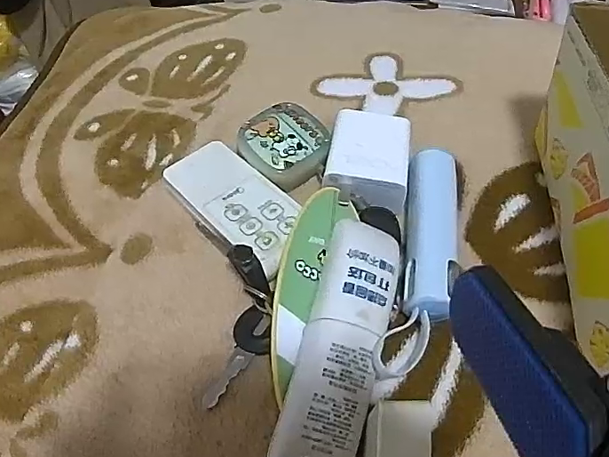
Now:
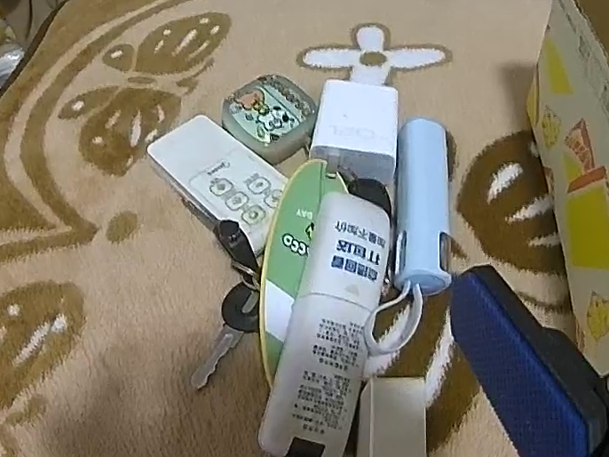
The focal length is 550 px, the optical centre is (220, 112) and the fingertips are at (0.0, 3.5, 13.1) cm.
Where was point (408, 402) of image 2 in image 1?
[414, 424]
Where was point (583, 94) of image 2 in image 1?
[591, 127]
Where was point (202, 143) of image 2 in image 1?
[217, 168]
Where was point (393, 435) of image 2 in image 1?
[399, 456]
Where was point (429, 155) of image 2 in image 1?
[439, 184]
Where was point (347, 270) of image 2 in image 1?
[357, 296]
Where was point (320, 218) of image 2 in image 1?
[332, 245]
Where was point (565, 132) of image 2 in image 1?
[573, 163]
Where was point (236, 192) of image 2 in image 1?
[250, 217]
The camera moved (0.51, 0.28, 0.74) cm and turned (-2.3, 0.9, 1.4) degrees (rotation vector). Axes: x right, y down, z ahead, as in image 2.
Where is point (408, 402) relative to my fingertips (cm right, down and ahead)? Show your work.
In image 1: (414, 424)
Lens distortion: too large to triangulate
Depth ≈ 19.6 cm
Right of the camera ≈ 7.8 cm
Down from the camera ≈ 12.0 cm
Offset = (right, down, depth) − fingertips = (7.8, 12.0, 19.6) − (0.0, 3.5, 13.1) = (7.8, 8.5, 6.5) cm
Between the fingers? no
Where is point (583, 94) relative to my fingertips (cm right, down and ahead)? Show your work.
In image 1: (591, 127)
Lens distortion: too large to triangulate
Depth ≈ 23.9 cm
Right of the camera ≈ 18.8 cm
Down from the camera ≈ -0.9 cm
Offset = (right, down, depth) − fingertips = (18.8, -0.9, 23.9) − (0.0, 3.5, 13.1) = (18.8, -4.4, 10.8) cm
Between the fingers? no
